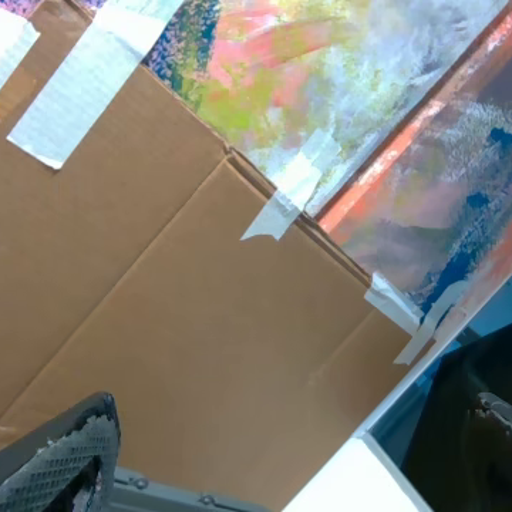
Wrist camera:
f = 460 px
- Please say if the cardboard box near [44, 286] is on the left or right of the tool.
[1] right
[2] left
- 2
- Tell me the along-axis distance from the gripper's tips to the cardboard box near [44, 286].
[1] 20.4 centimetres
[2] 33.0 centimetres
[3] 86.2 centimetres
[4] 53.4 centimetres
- 2
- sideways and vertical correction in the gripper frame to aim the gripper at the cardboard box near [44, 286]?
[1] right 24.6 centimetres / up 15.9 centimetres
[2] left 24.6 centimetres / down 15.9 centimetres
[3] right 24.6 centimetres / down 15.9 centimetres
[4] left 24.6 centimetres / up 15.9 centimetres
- 2
